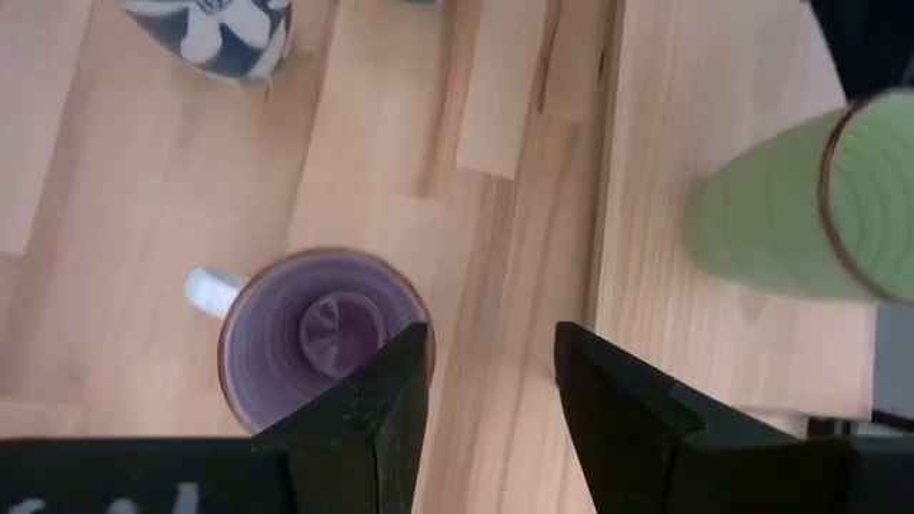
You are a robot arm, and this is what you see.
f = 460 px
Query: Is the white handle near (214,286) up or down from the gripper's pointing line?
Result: down
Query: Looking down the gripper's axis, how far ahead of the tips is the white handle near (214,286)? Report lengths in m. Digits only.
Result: 0.084
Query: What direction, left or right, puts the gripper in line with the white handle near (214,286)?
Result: left
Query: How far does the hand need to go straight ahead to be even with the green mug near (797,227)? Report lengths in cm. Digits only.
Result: 9.0
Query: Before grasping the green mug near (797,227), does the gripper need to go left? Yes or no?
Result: No.
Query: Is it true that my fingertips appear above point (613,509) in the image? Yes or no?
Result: Yes.
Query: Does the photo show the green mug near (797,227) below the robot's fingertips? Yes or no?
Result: No.
